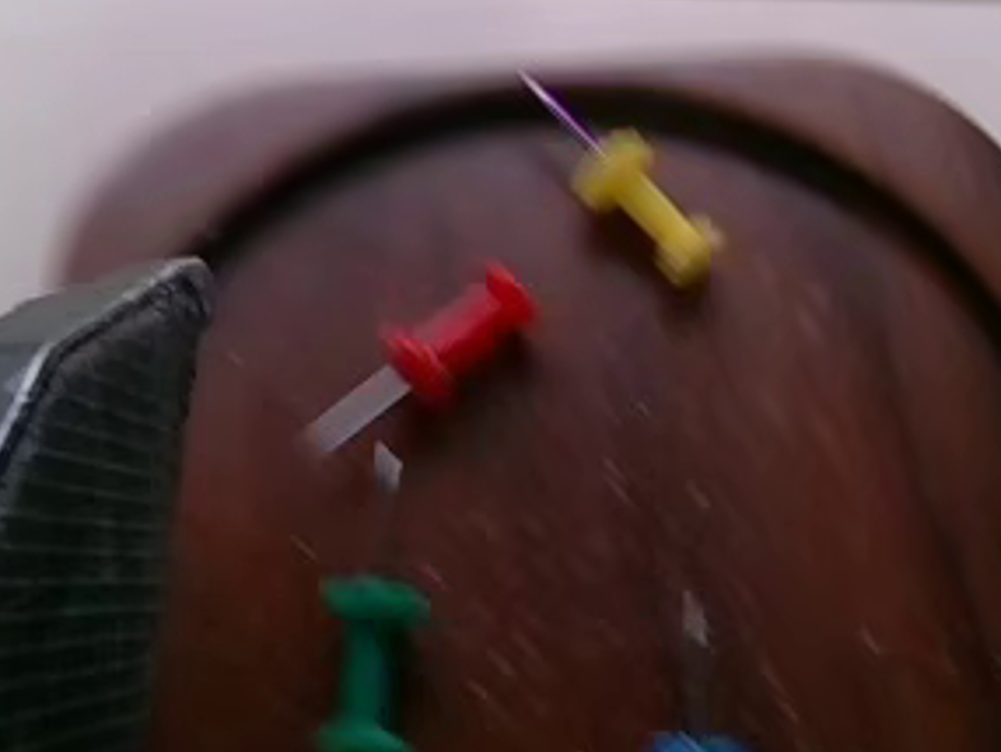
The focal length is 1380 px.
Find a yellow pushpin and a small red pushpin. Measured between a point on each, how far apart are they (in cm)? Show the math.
Yellow pushpin: at (614, 176), depth: about 17.2 cm
Small red pushpin: at (428, 358), depth: about 15.9 cm
Difference in the image plane: about 3.1 cm
Depth difference = 17.2 - 15.9 = 1.3 cm
Total distance = sqrt(difference in the image plane^2 + depth difference^2) = sqrt(3.1^2 + 1.3^2) = 3.4 cm
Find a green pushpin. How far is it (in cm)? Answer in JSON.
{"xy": [383, 610], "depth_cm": 14.5}
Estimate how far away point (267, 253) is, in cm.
16.6
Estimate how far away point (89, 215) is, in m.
0.166
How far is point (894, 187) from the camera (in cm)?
17.0
